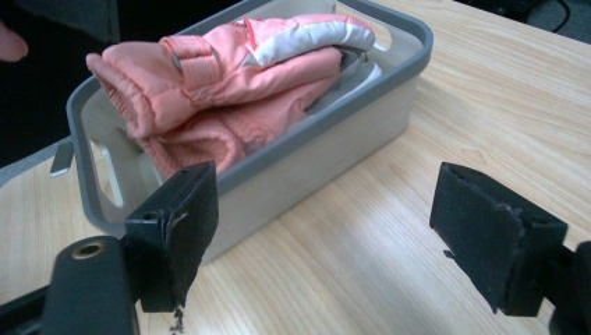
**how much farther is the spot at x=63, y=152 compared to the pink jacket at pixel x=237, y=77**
16.0 cm farther.

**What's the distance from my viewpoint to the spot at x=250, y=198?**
About 20.9 cm.

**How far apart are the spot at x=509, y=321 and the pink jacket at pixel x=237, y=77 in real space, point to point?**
Looks like 22.6 cm.

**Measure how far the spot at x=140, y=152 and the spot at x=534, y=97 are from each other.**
It comes to 39.4 cm.

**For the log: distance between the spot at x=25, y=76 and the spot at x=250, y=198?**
I'd say 118.7 cm.

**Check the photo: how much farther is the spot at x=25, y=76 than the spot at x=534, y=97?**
About 70.0 cm further away.

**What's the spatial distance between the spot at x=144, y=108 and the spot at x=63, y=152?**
The distance is about 25.9 cm.

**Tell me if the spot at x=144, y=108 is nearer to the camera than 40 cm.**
Yes.

